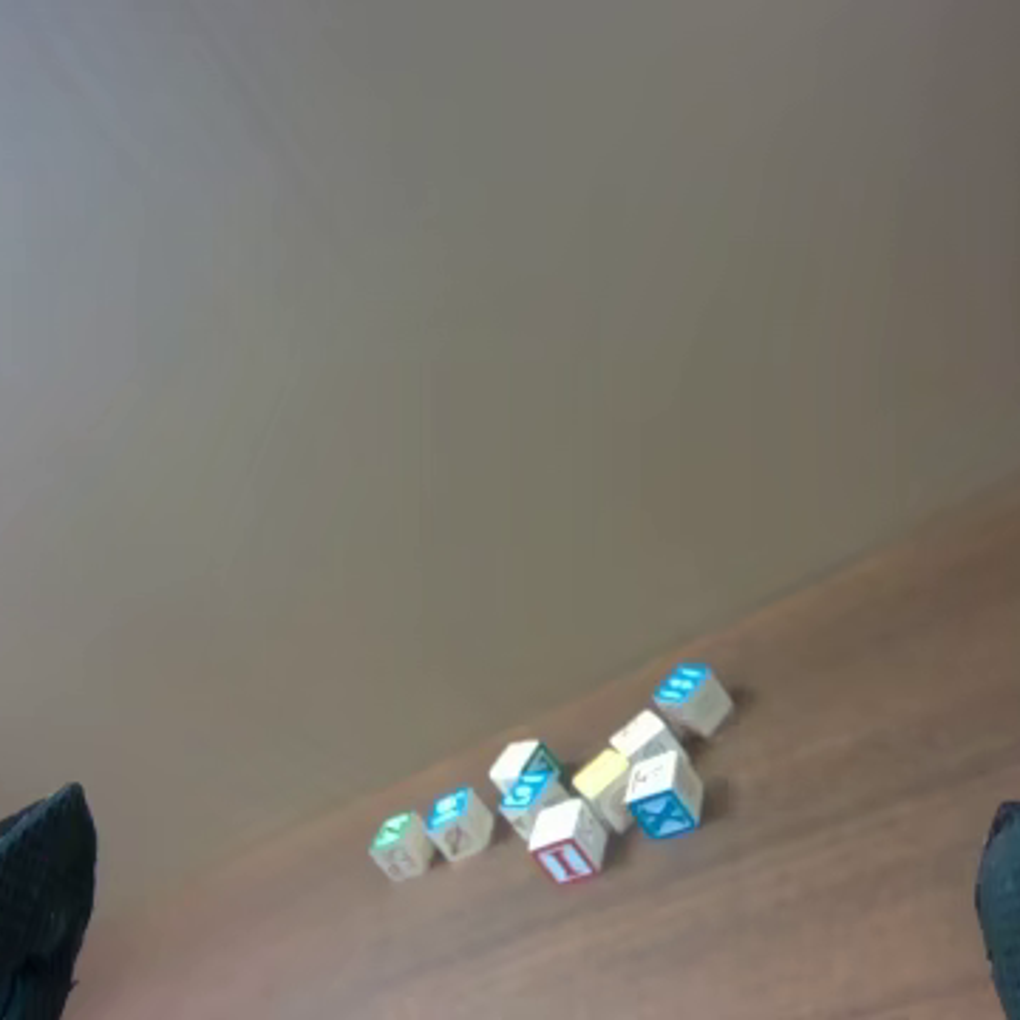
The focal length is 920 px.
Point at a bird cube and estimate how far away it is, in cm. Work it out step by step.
Position in the image: (664, 780)
Edge pixels: (664, 755), (664, 837)
Size in the image = 837 - 755 = 82 px
Real size ~ 4.3 cm
Depth = focal length * real size / size in the image = 920 * 4.3 / 82 = 48.2 cm
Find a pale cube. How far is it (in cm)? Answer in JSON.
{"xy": [463, 823], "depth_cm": 59.2}
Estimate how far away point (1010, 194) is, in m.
0.528
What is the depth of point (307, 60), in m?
0.560
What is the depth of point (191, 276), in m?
0.627
